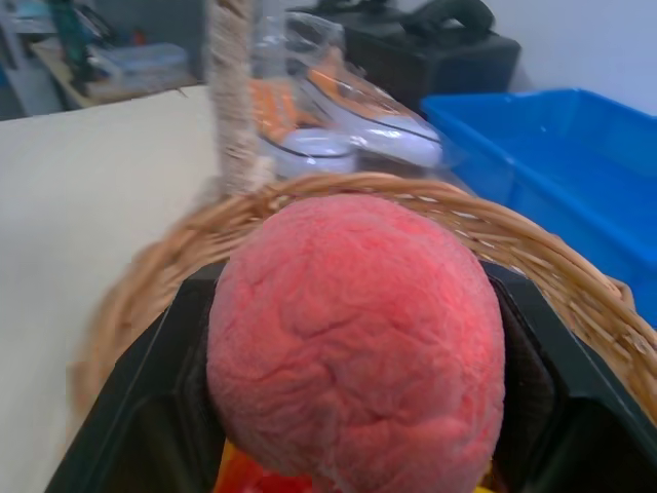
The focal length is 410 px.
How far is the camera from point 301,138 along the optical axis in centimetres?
35.6

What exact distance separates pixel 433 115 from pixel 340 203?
1.277 ft

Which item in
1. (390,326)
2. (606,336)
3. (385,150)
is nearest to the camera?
(390,326)

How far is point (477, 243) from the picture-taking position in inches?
8.19

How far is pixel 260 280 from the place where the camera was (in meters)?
0.062

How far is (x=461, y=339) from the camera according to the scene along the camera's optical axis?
0.188 feet

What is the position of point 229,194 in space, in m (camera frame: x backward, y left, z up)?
(-0.185, 0.043, 0.024)

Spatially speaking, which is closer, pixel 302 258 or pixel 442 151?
pixel 302 258

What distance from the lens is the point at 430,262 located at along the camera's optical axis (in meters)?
0.061

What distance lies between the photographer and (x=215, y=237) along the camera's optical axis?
181 millimetres

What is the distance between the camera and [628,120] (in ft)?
1.500

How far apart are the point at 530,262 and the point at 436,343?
0.164 meters

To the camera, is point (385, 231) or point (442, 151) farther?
point (442, 151)

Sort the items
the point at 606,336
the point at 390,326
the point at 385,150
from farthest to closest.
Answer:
the point at 385,150 > the point at 606,336 > the point at 390,326

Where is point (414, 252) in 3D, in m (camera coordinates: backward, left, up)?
(-0.061, -0.014, -0.001)

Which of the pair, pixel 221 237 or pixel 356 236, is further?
pixel 221 237

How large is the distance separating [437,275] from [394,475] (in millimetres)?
28

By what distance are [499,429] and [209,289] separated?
0.172ft

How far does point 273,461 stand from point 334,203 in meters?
0.043

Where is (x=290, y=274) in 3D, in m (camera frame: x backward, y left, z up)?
(-0.060, 0.005, -0.004)

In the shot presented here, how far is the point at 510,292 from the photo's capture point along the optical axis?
71 millimetres

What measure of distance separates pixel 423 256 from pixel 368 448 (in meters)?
0.028

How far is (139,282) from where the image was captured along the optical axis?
14.6cm
